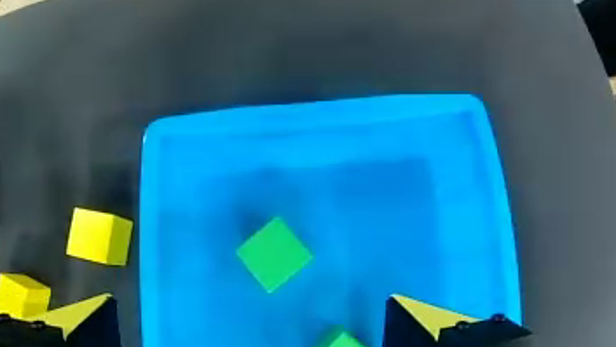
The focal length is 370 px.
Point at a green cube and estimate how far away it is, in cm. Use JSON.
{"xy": [274, 253], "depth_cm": 18.2}
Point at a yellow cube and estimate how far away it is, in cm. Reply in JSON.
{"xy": [100, 238], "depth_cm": 20.1}
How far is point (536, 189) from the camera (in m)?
0.213
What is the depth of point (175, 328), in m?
0.164
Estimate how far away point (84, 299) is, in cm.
22.1
